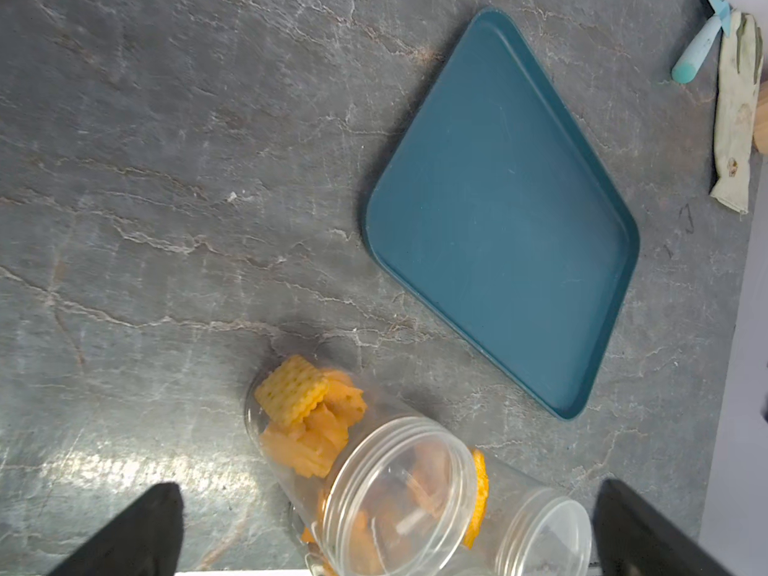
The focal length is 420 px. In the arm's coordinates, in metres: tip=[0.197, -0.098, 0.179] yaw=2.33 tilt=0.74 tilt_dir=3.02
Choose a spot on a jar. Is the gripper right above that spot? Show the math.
Jar: at (387, 509)
Spot straight below the gripper: (207, 363)
Error right in the image ≈ 0.033 m
Error up in the image ≈ -0.032 m
Image right, in the arm's axes = (cos(yaw), sin(yaw)) = (cos(2.33), sin(2.33)) = (-0.688, 0.725)
Image up, in the arm's axes = (-sin(yaw), cos(yaw)) = (-0.725, -0.688)
Move = error right × image right + error up × image up = 0.033 × (-0.688, 0.725) + (-0.032) × (-0.725, -0.688) = (0.000, 0.046) m
Target = tip + move = (0.197, -0.098) + (0.000, 0.046) = (0.197, -0.052) m
Length of the move = √(0.000² + 0.046²) = 0.046 m
Lined up (within 0.02 m)? 0.046 ≥ 0.02, so no
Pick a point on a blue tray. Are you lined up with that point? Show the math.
Blue tray: at (498, 220)
Spot straight below the gripper: (207, 363)
Error right in the image ≈ 0.225 m
Error up in the image ≈ 0.083 m
Image right, in the arm's axes = (cos(yaw), sin(yaw)) = (cos(2.33), sin(2.33)) = (-0.688, 0.725)
Image up, in the arm's axes = (-sin(yaw), cos(yaw)) = (-0.725, -0.688)
Move = error right × image right + error up × image up = 0.225 × (-0.688, 0.725) + 0.083 × (-0.725, -0.688) = (-0.215, 0.106) m
Target = tip + move = (0.197, -0.098) + (-0.215, 0.106) = (-0.018, 0.008) m
Length of the move = √((-0.215)² + 0.106²) = 0.240 m
Lined up (within 0.02 m)? 0.240 ≥ 0.02, so no
